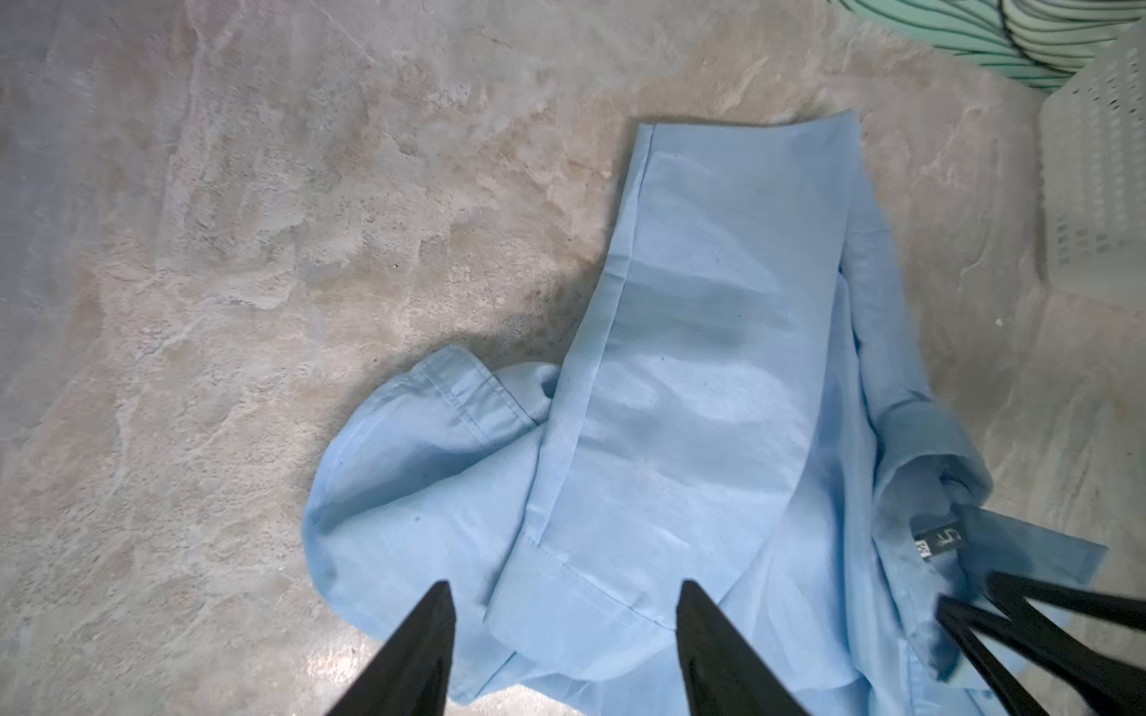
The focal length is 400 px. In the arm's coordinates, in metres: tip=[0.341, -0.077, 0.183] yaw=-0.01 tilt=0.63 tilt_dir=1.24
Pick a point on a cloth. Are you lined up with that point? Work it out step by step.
Cloth: at (734, 448)
Going straight down, the gripper lands at: (506, 499)
Error right in the picture ≈ 0.130 m
Error up in the picture ≈ 0.025 m
Picture right, in the arm's axes = (cos(yaw), sin(yaw)) = (cos(-0.01), sin(-0.01)) = (1.000, -0.010)
Picture up, in the arm's axes = (-sin(yaw), cos(yaw)) = (0.010, 1.000)
Move = error right × picture right + error up × picture up = 0.130 × (1.000, -0.010) + 0.025 × (0.010, 1.000) = (0.130, 0.024) m
Goal = tip + move = (0.341, -0.077) + (0.130, 0.024) = (0.471, -0.053) m
Length of the move = √(0.130² + 0.024²) = 0.132 m
Lined up (within 0.02 m)? 0.132 ≥ 0.02, so no
